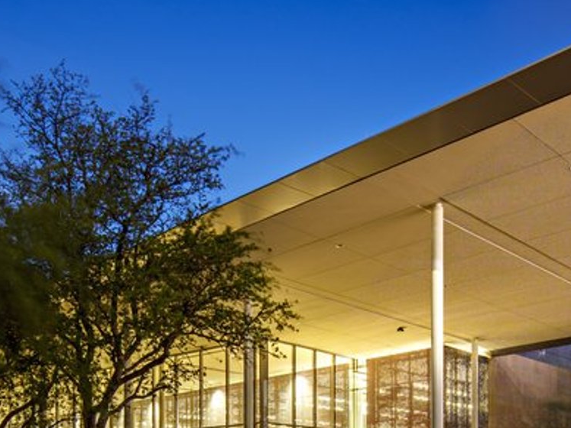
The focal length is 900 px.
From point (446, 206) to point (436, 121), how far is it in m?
5.17

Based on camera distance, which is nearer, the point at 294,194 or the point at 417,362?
the point at 294,194

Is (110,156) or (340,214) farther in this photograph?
(340,214)

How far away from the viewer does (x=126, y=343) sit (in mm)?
18184

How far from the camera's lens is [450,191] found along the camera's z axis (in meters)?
19.8

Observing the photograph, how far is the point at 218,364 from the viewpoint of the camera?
115 feet

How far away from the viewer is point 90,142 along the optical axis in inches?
700

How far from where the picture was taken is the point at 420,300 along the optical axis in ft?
100

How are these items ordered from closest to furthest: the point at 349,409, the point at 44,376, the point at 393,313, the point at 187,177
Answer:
the point at 44,376, the point at 187,177, the point at 393,313, the point at 349,409

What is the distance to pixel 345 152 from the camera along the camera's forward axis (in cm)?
1771

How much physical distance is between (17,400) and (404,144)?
34.7ft

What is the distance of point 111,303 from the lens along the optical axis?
671 inches

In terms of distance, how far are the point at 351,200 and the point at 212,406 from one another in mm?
16971

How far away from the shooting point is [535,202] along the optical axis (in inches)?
809

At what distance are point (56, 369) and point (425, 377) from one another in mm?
24689

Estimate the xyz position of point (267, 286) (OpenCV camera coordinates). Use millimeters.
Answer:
(-383, 1597, 19591)

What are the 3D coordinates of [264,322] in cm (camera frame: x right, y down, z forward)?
(-56, 294, 2420)

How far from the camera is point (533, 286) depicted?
2863cm

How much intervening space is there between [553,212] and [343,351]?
1842 cm

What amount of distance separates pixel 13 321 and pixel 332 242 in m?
12.7

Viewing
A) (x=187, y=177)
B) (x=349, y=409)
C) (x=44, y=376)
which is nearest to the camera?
(x=44, y=376)

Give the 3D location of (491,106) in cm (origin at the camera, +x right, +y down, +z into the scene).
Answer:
(350, -182, 1548)

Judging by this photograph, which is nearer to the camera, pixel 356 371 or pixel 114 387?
pixel 114 387
